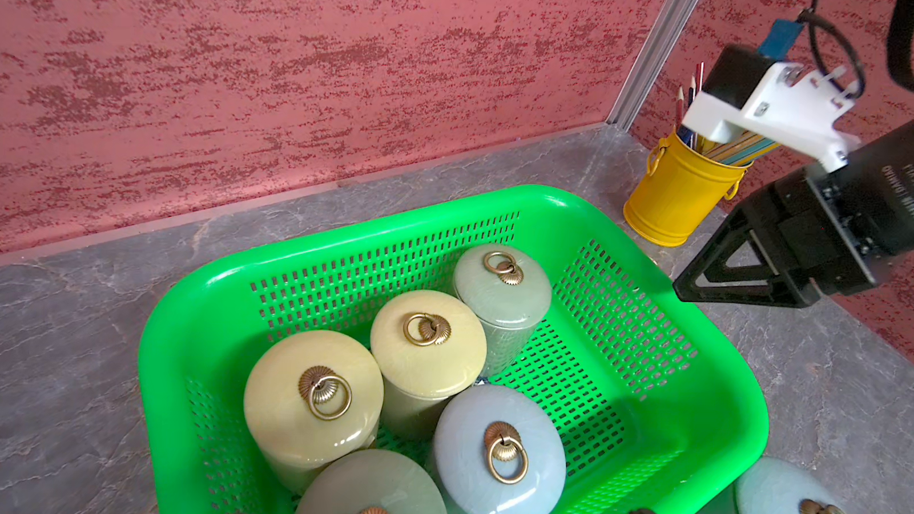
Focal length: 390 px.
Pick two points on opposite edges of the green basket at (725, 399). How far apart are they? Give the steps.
Physical size ≈ 38.0 cm
Edge pixels: (158, 504), (749, 368)
Size in pixels = √((749 − 158)² + (504 − 368)²) = 606 px
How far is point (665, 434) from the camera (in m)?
0.324
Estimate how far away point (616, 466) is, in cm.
32.1
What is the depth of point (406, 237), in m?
0.317
